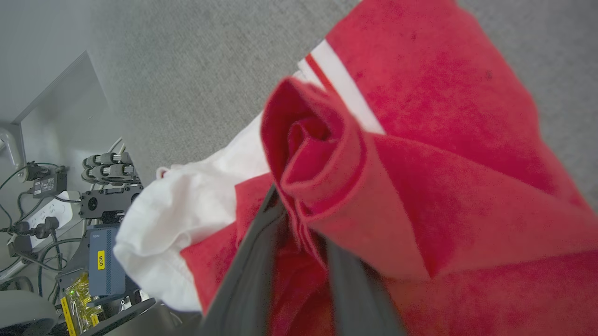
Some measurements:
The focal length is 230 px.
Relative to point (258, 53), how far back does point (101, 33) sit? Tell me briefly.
Along the optical axis, point (101, 33) is offset behind point (258, 53) by 4.9 centimeters.
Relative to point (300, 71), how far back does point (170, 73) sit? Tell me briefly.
Along the optical axis, point (170, 73) is offset behind point (300, 71) by 2.6 centimeters.
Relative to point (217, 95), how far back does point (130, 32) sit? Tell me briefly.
Along the optical axis, point (130, 32) is offset behind point (217, 95) by 2.7 centimeters.
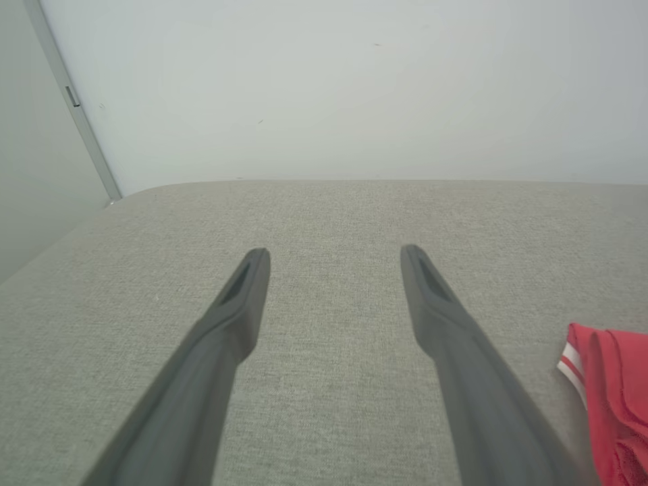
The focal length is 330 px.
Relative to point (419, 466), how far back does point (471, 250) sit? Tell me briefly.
Along the optical axis, point (471, 250) is offset behind point (419, 466) by 12.6 centimeters.
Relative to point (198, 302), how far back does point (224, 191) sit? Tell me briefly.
Along the optical axis, point (224, 191) is offset behind point (198, 302) by 19.8 centimeters.
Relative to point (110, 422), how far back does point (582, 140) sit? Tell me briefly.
Along the optical axis, point (582, 140) is offset behind point (110, 422) by 33.3 centimeters.
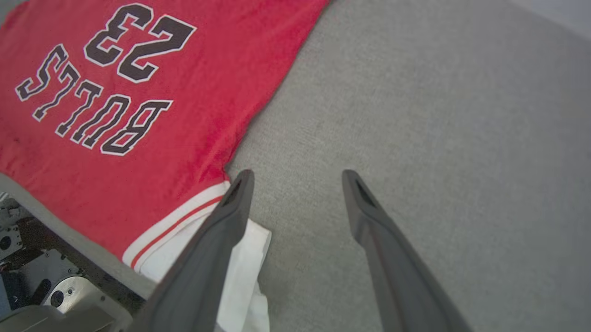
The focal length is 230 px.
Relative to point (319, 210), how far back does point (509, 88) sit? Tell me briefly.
Along the optical axis, point (509, 88) is offset behind point (319, 210) by 3.6 centimeters.
